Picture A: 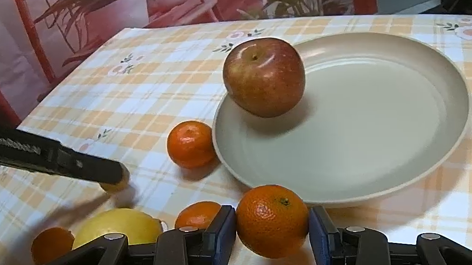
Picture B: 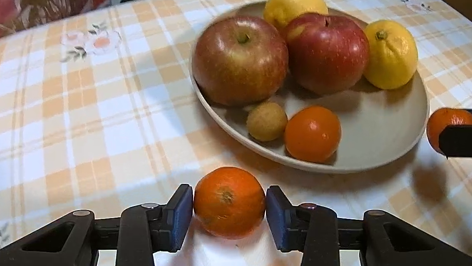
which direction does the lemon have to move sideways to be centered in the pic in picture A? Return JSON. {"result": "right"}
